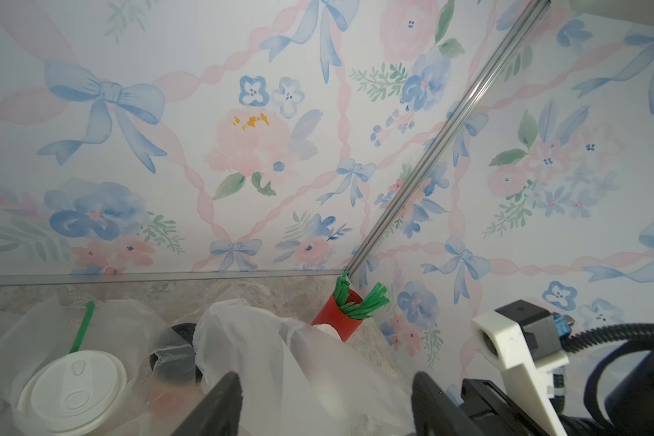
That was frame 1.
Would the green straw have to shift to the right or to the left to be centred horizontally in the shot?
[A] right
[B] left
[A]
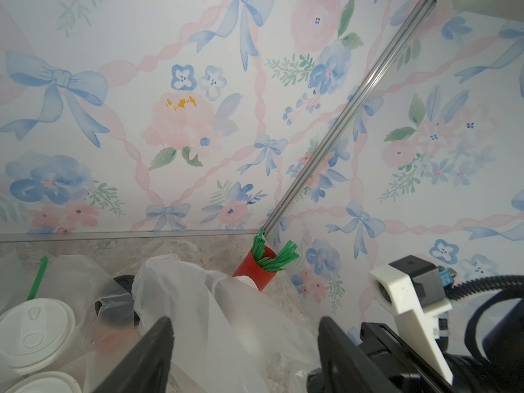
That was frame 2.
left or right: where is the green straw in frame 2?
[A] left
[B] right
[A]
